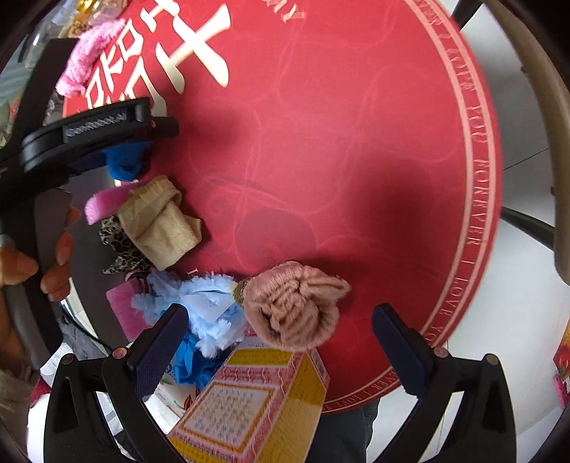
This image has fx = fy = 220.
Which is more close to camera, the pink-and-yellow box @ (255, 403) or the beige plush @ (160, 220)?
pink-and-yellow box
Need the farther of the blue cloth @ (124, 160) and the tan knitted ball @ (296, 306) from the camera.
blue cloth
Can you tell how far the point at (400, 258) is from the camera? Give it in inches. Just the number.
5.6
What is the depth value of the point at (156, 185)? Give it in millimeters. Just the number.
169
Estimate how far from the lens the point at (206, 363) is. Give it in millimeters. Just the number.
188
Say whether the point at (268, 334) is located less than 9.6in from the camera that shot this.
yep
